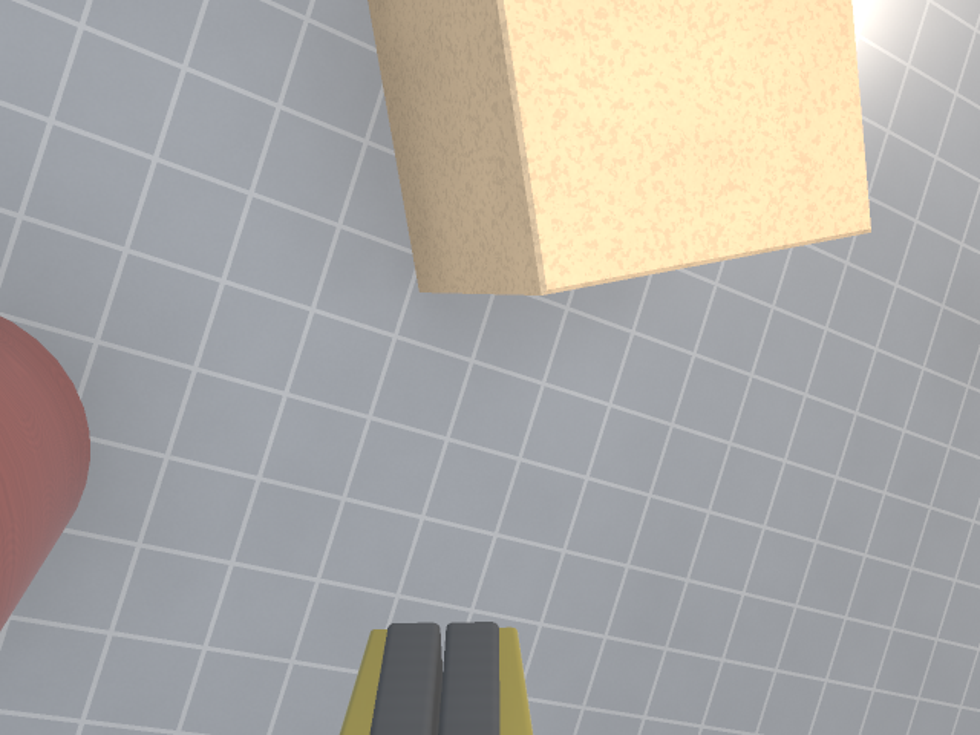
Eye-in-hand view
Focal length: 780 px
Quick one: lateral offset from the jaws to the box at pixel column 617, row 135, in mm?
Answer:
right: 28 millimeters
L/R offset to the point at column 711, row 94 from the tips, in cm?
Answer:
right: 4.5 centimeters
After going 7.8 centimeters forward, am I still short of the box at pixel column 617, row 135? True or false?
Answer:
false
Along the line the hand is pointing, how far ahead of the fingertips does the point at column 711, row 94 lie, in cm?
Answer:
around 5.4 centimeters
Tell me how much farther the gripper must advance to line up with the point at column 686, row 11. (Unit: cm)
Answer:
around 5.7 centimeters
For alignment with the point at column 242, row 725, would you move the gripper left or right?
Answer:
left
